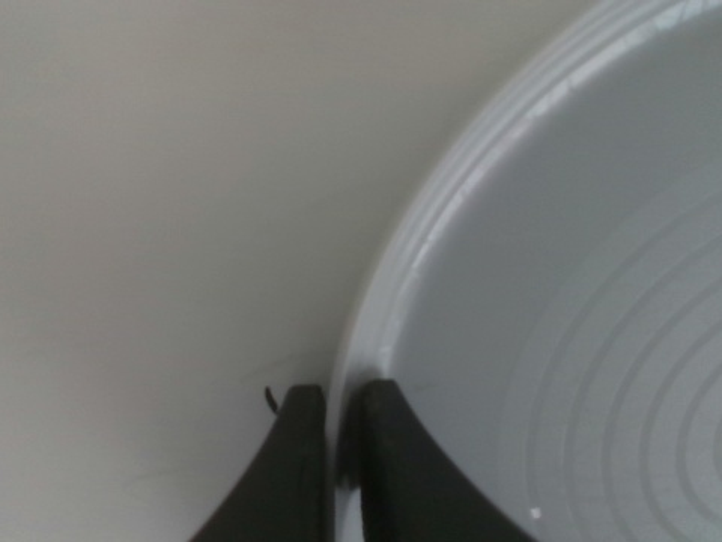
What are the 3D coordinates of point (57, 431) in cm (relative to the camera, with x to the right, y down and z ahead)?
(-5.2, 2.8, 11.6)

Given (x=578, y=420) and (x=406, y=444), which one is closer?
(x=406, y=444)

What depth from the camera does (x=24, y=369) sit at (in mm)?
113

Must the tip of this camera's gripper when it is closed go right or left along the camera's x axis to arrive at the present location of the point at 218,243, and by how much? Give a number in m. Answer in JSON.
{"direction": "left", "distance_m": 0.021}

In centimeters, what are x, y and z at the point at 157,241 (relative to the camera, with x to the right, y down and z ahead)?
(-3.3, -0.5, 11.0)

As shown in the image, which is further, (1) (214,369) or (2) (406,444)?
(1) (214,369)

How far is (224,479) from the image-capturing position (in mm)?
121

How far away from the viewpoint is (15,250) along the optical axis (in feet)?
0.354

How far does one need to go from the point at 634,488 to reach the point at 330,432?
0.057 metres

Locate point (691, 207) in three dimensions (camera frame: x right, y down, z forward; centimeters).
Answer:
(5.3, -1.0, 11.3)

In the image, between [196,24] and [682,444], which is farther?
[682,444]

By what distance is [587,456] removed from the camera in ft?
0.405

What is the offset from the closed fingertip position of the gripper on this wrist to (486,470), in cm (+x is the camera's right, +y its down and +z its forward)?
(2.5, 0.4, 0.3)

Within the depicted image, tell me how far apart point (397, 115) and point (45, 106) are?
0.055 meters

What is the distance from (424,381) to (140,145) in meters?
0.061

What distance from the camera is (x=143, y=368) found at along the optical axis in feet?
0.375

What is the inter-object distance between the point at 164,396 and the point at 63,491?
2.6 cm

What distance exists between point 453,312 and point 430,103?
3.4 centimetres

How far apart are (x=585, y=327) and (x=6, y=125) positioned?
0.099 m

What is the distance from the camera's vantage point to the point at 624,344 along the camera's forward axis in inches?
4.63

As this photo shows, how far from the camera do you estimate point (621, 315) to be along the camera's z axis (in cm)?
11.6

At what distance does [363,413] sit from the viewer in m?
0.112

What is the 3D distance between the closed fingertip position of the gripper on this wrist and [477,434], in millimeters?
23

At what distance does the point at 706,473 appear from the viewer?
0.126 meters
